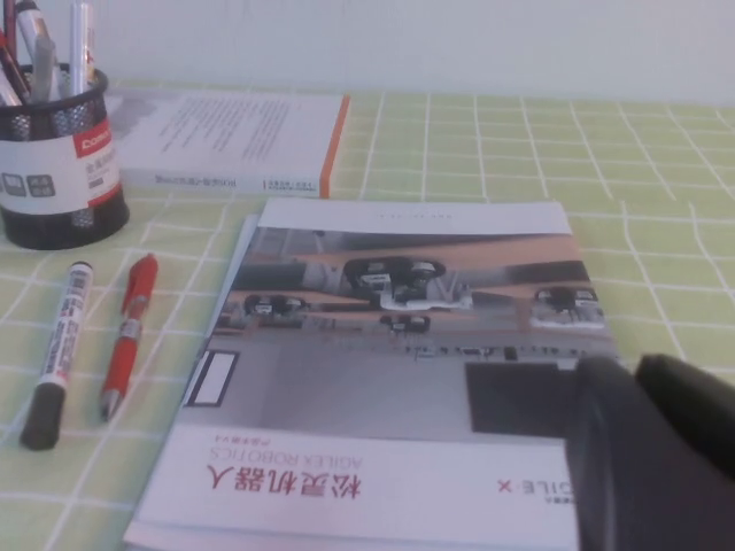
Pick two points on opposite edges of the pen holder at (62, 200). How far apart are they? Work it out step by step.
Real size ≈ 9.7 cm
Opposite edges: (46, 103), (70, 247)
Size in pixels = √((70 − 46)² + (247 − 103)²) = 146 px
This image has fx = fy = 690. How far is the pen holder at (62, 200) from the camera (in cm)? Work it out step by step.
Depth = focal length × real size / size in pixels = 690 × 9.7 / 146 = 45.8 cm
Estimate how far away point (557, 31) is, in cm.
70.0
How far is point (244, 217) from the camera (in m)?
0.51
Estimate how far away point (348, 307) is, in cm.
39.9
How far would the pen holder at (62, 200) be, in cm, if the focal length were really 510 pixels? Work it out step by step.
Depth = focal length × real size / size in pixels = 510 × 9.7 / 146 = 33.9 cm
